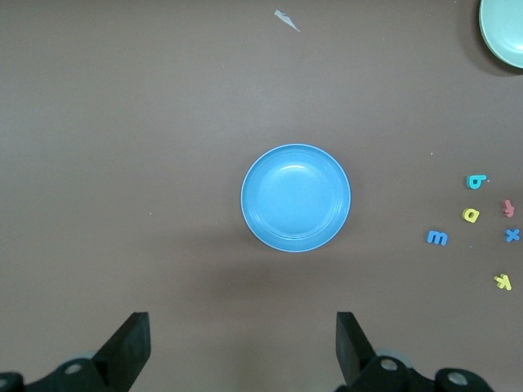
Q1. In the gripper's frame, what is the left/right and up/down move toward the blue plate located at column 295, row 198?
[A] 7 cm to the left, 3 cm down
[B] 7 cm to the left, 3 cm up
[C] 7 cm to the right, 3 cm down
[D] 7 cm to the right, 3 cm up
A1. [D] 7 cm to the right, 3 cm up

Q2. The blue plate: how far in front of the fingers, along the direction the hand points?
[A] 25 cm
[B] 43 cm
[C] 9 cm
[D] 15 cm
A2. [B] 43 cm

